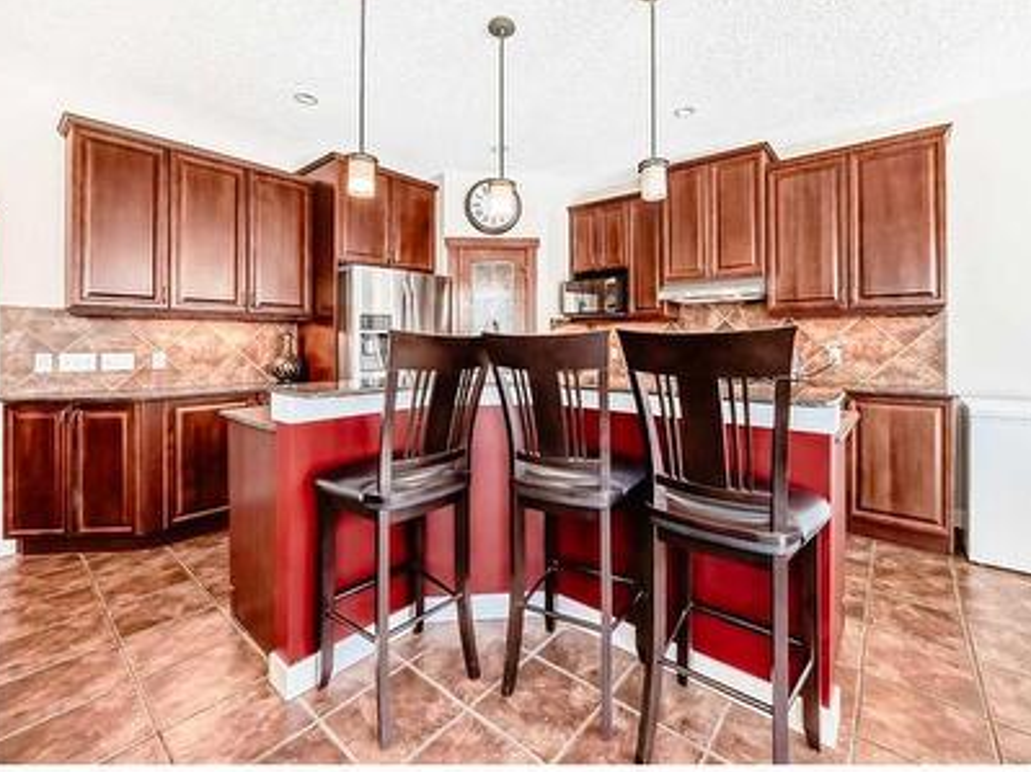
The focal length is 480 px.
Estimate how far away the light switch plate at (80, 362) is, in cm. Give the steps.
Endpoints: (58, 362), (98, 362)
Physical size ≈ 25.3 cm
Apparent size = 98 - 58 = 40 px
Depth = focal length * physical size / apparent size = 480 * 25.3 / 40 = 303.6 cm
